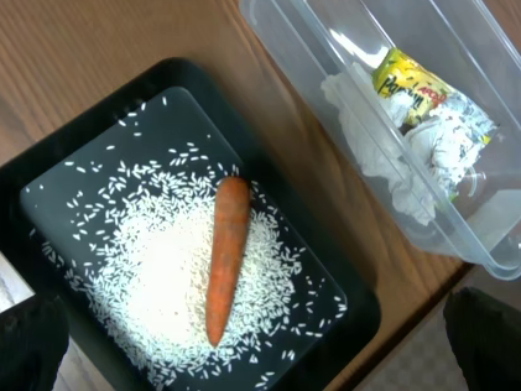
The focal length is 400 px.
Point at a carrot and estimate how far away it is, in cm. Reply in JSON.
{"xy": [233, 197], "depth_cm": 31.3}
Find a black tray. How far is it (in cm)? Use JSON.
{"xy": [5, 203], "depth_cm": 29.6}
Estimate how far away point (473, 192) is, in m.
0.40
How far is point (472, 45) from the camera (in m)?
0.33
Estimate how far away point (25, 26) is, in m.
0.32
